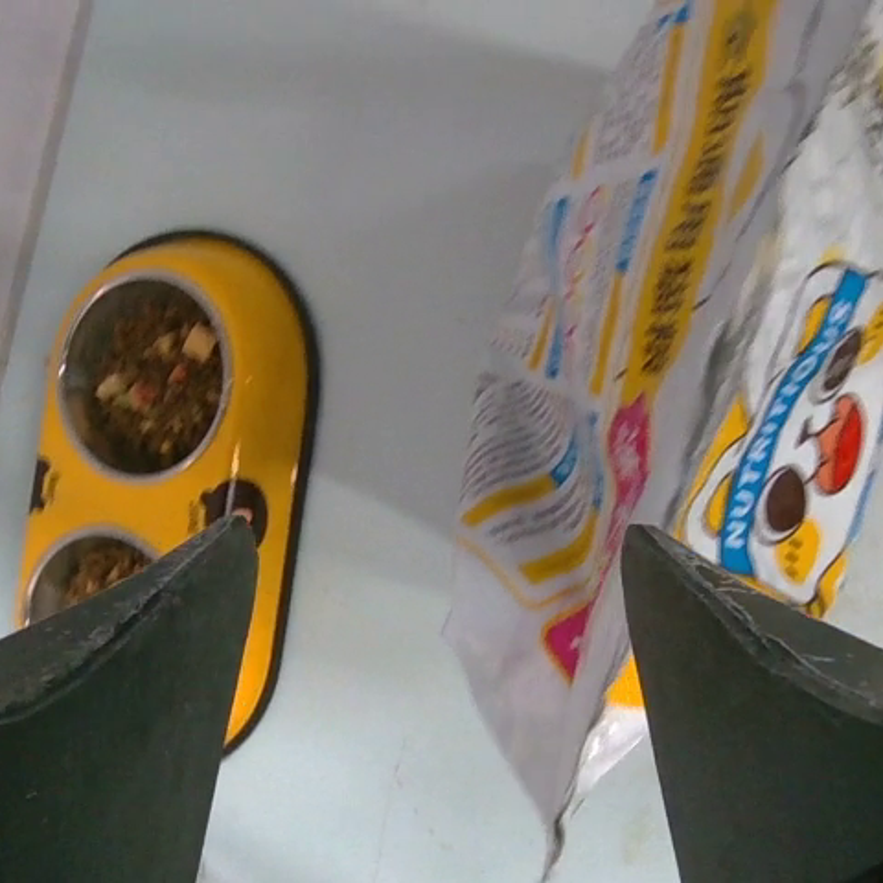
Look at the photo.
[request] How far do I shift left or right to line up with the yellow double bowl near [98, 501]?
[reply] Measured left/right from the fingertips, the yellow double bowl sits 224 mm to the left.
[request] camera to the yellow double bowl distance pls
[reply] The camera's distance to the yellow double bowl comes out to 520 mm.
